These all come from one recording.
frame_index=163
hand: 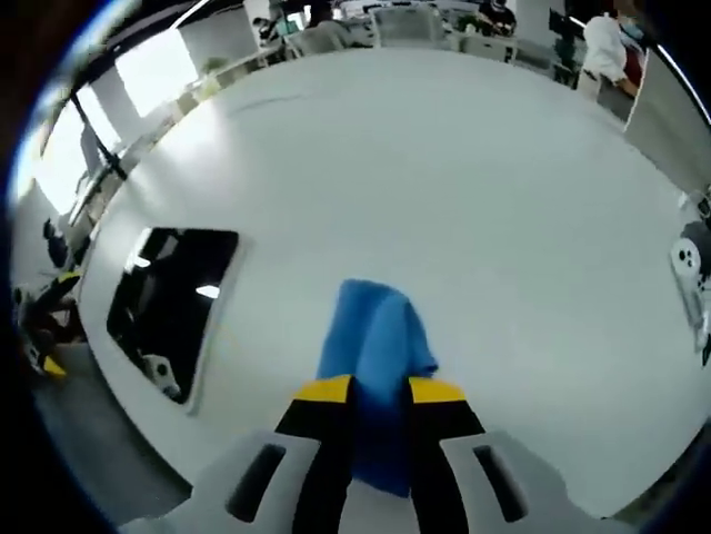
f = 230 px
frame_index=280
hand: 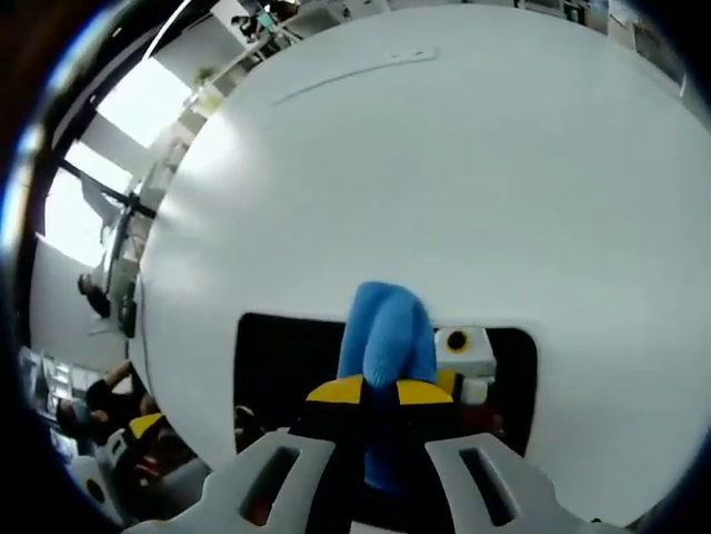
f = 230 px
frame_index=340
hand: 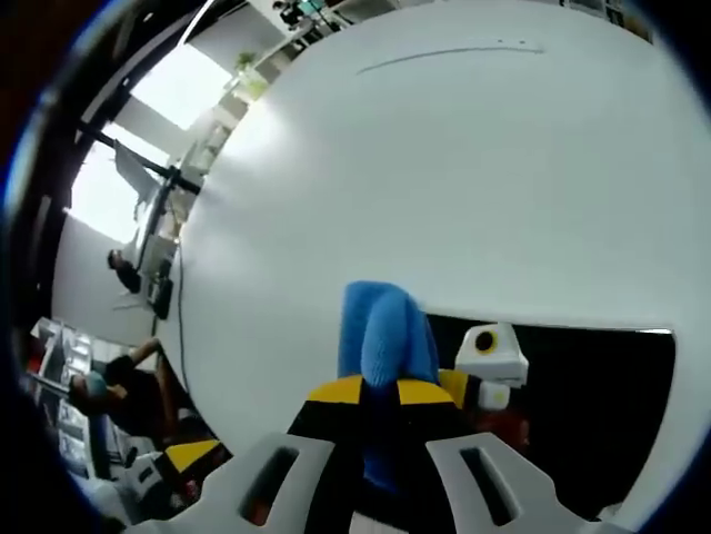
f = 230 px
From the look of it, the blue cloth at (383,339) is 11.1 cm from the camera.
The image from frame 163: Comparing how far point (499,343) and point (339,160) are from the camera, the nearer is point (499,343).
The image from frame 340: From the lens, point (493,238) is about 13.1 cm away.
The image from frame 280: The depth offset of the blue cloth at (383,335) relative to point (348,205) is -7.2 cm.
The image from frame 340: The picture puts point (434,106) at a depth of 18.5 cm.
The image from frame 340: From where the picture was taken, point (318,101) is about 30.2 cm away.
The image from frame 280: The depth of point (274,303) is 18.4 cm.
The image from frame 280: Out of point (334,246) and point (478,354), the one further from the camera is point (334,246).
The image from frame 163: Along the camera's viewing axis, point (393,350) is 11.0 cm out.
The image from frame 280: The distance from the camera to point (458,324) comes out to 13.1 cm.
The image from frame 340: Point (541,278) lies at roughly 11.0 cm from the camera.
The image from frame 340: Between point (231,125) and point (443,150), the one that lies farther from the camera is point (231,125).
